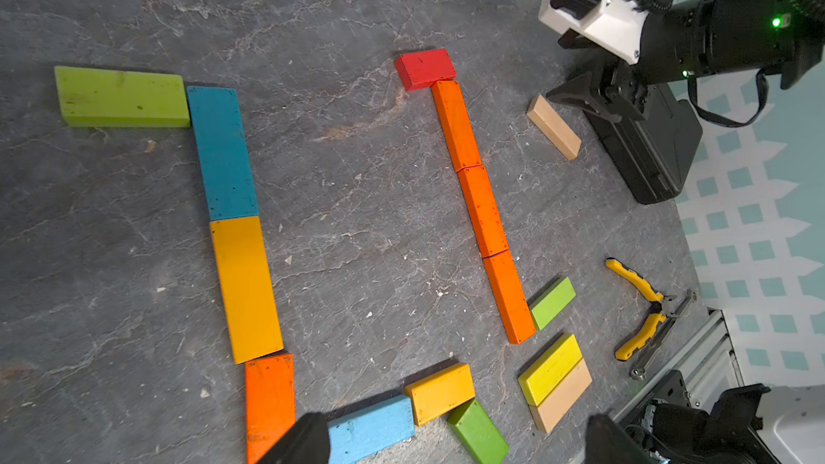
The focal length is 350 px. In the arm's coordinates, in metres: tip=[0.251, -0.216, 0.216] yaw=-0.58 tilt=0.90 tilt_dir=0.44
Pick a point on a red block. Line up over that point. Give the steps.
Red block: at (423, 68)
Where the gripper would land: (303, 371)
Gap right in the picture ≈ 0.084 m
Gap up in the picture ≈ 0.269 m
Picture right, in the arm's axes = (cos(yaw), sin(yaw)) = (cos(-0.58), sin(-0.58)) = (0.836, -0.548)
Picture up, in the arm's axes = (-sin(yaw), cos(yaw)) = (0.548, 0.836)
Move = gap right × picture right + gap up × picture up = 0.084 × (0.836, -0.548) + 0.269 × (0.548, 0.836) = (0.218, 0.179) m
New position = tip + move = (0.251, -0.216) + (0.218, 0.179) = (0.469, -0.037) m
Length of the move = √(0.218² + 0.179²) = 0.282 m
Already lined up (within 0.02 m)? 0.282 ≥ 0.02, so no
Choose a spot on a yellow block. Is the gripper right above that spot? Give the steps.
Yellow block: at (239, 246)
Where the gripper would land: (303, 371)
Gap right in the picture ≈ -0.052 m
Gap up in the picture ≈ 0.079 m
Picture right, in the arm's axes = (cos(yaw), sin(yaw)) = (cos(-0.58), sin(-0.58)) = (0.836, -0.548)
Picture up, in the arm's axes = (-sin(yaw), cos(yaw)) = (0.548, 0.836)
Move = gap right × picture right + gap up × picture up = -0.052 × (0.836, -0.548) + 0.079 × (0.548, 0.836) = (0.000, 0.095) m
New position = tip + move = (0.251, -0.216) + (0.000, 0.095) = (0.251, -0.121) m
Length of the move = √(0.000² + 0.095²) = 0.095 m
Lined up (within 0.02 m)? 0.095 ≥ 0.02, so no
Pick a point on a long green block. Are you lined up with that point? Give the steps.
Long green block: at (549, 305)
Where the gripper would land: (303, 371)
Gap right in the picture ≈ 0.253 m
Gap up in the picture ≈ 0.055 m
Picture right, in the arm's axes = (cos(yaw), sin(yaw)) = (cos(-0.58), sin(-0.58)) = (0.836, -0.548)
Picture up, in the arm's axes = (-sin(yaw), cos(yaw)) = (0.548, 0.836)
Move = gap right × picture right + gap up × picture up = 0.253 × (0.836, -0.548) + 0.055 × (0.548, 0.836) = (0.242, -0.093) m
New position = tip + move = (0.251, -0.216) + (0.242, -0.093) = (0.493, -0.309) m
Length of the move = √(0.242² + (-0.093)²) = 0.259 m
Lined up (within 0.02 m)? 0.259 ≥ 0.02, so no
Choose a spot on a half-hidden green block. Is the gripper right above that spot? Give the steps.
Half-hidden green block: at (107, 98)
Where the gripper would land: (303, 371)
Gap right in the picture ≈ -0.132 m
Gap up in the picture ≈ 0.156 m
Picture right, in the arm's axes = (cos(yaw), sin(yaw)) = (cos(-0.58), sin(-0.58)) = (0.836, -0.548)
Picture up, in the arm's axes = (-sin(yaw), cos(yaw)) = (0.548, 0.836)
Move = gap right × picture right + gap up × picture up = -0.132 × (0.836, -0.548) + 0.156 × (0.548, 0.836) = (-0.025, 0.203) m
New position = tip + move = (0.251, -0.216) + (-0.025, 0.203) = (0.226, -0.013) m
Length of the move = √((-0.025)² + 0.203²) = 0.205 m
Lined up (within 0.02 m)? 0.205 ≥ 0.02, so no
